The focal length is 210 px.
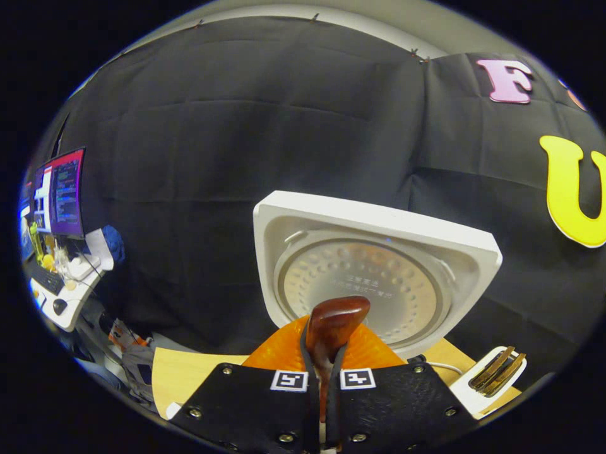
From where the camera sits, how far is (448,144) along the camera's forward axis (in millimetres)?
457

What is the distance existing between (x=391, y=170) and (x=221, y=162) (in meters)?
0.579

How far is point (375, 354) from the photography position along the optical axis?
8.3cm

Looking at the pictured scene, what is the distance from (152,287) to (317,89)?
105.4 cm

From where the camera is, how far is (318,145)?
66.7 centimetres

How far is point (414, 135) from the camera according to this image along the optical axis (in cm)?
54.9

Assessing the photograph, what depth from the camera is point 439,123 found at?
0.463 m

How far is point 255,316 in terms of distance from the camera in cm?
77.8

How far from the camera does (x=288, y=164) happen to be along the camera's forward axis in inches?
26.68

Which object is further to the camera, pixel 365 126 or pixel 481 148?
pixel 365 126

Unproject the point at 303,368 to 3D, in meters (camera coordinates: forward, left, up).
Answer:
(0.075, 0.002, -0.077)

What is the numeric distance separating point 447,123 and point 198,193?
859 millimetres

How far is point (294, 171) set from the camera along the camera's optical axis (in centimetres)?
68.9

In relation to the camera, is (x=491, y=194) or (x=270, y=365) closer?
(x=270, y=365)

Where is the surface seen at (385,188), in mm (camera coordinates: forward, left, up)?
(644, -279, 153)

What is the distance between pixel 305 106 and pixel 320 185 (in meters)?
0.337

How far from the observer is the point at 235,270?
0.726m

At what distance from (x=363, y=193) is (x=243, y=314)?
0.733 metres

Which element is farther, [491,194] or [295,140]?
[295,140]

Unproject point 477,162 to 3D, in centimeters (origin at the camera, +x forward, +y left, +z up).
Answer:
(38.0, -47.7, 21.2)

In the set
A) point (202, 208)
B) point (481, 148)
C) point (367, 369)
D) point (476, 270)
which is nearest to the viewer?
point (367, 369)

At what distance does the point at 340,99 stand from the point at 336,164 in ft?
0.969

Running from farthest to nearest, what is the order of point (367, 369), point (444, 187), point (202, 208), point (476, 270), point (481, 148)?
point (202, 208)
point (444, 187)
point (481, 148)
point (476, 270)
point (367, 369)
